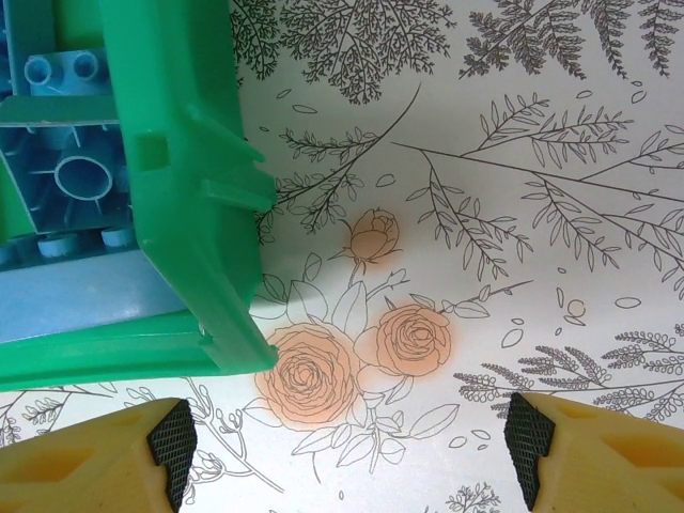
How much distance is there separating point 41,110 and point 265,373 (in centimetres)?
10.7

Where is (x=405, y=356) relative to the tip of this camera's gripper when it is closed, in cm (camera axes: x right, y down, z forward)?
(2.0, 0.0, 5.6)

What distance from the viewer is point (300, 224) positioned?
0.152 metres

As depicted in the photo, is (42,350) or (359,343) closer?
(42,350)

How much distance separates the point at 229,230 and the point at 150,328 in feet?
0.115

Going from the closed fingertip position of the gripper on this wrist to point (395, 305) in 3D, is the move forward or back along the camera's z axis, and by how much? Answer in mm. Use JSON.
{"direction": "forward", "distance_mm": 56}

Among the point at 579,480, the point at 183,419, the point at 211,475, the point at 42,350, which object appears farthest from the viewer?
the point at 211,475

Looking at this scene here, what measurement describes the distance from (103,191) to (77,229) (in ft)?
0.047

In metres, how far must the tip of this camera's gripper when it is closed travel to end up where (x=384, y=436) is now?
0.067

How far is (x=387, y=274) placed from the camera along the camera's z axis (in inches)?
5.87

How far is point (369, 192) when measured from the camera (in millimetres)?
148

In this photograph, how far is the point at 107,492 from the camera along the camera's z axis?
62 mm

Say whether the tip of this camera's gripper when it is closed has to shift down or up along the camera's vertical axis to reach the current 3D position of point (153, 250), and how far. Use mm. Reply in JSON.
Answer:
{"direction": "up", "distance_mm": 37}

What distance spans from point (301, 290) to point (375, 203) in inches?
1.62

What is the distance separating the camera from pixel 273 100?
0.151 m

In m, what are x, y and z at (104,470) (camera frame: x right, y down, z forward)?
(-0.036, 0.032, 0.061)

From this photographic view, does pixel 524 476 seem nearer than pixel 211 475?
Yes

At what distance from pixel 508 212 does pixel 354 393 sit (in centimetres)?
8.5

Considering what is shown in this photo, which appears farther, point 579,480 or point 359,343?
point 359,343

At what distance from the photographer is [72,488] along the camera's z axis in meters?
0.057

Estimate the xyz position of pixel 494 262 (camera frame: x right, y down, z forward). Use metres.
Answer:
(0.052, 0.002, 0.144)

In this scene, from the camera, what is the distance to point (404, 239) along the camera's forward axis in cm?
14.8

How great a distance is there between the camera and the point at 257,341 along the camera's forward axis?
4.38 inches

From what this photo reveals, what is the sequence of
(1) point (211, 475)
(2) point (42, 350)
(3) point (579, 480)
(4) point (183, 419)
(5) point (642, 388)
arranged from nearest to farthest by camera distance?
(3) point (579, 480)
(4) point (183, 419)
(2) point (42, 350)
(5) point (642, 388)
(1) point (211, 475)

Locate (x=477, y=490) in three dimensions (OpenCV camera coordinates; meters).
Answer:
(0.048, 0.084, 0.149)

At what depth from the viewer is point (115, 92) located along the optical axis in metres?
0.075

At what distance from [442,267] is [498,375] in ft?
0.140
